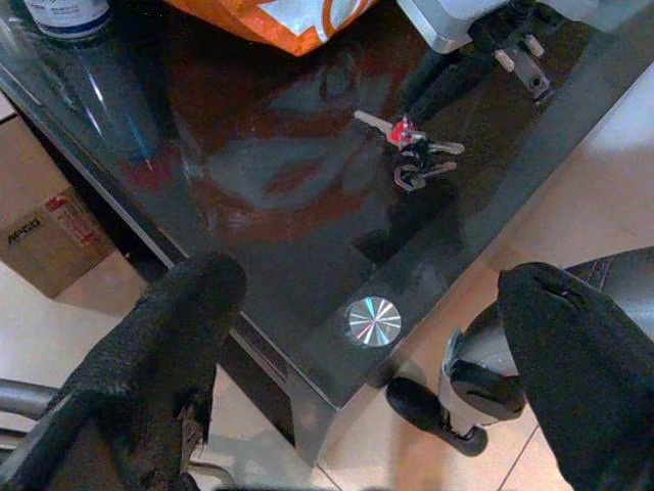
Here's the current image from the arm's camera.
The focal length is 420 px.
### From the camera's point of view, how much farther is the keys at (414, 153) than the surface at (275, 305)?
4.5 centimetres.

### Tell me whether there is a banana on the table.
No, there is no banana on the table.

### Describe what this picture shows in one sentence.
Two black gripper fingers reach over the corner of a dark, glossy table holding a bunch of keys, an orange bag and a few other items, with a cardboard box on the tiled floor beside it.

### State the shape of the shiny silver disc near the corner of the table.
Round, like a circle

